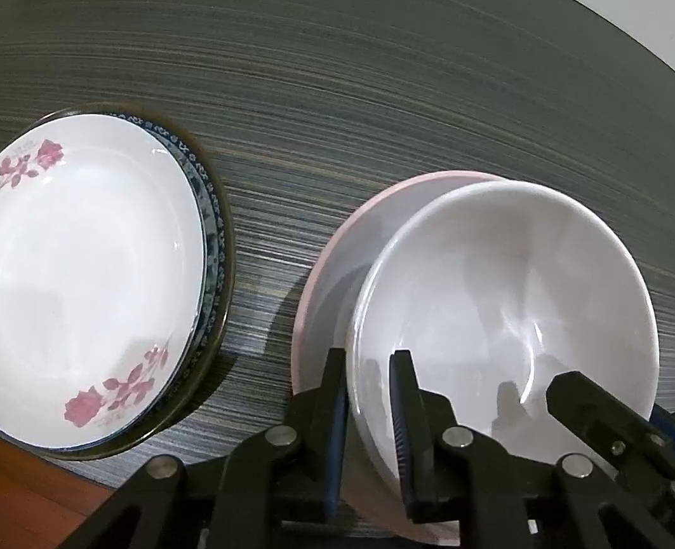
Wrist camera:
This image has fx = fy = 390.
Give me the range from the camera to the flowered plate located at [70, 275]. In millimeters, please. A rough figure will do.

174

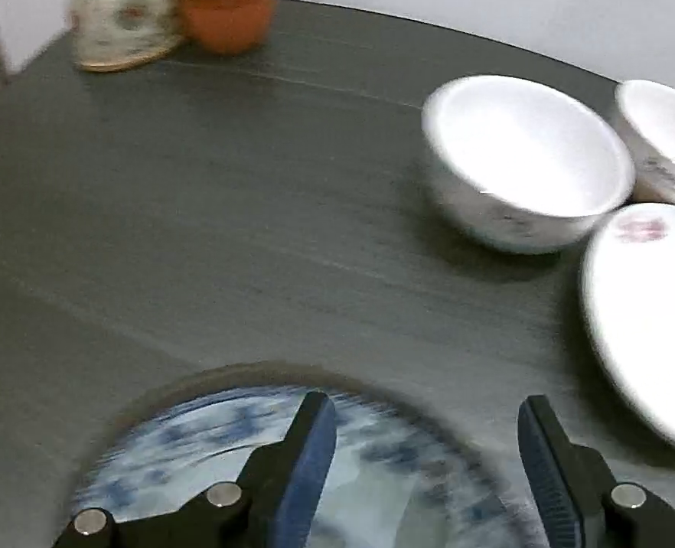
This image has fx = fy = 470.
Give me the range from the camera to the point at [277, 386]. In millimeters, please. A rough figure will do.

192

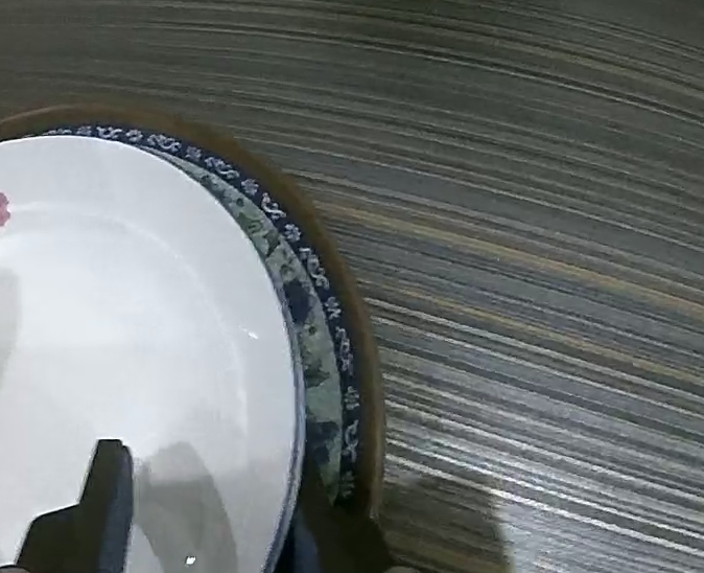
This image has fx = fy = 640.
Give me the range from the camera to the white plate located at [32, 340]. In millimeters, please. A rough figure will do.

151

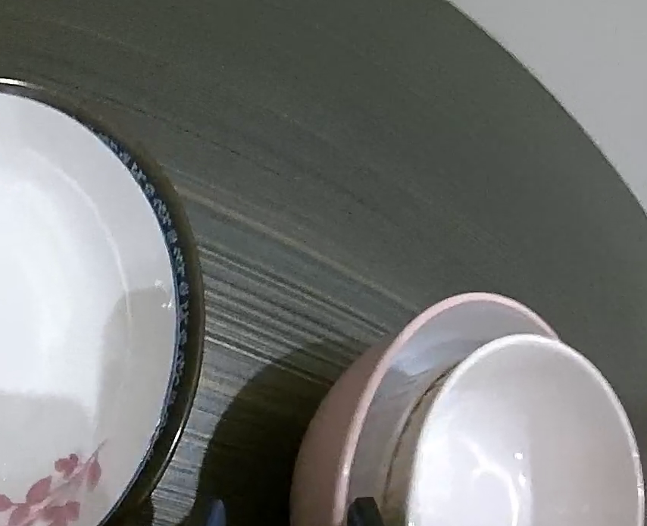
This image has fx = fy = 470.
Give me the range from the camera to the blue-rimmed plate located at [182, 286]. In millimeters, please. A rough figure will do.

146

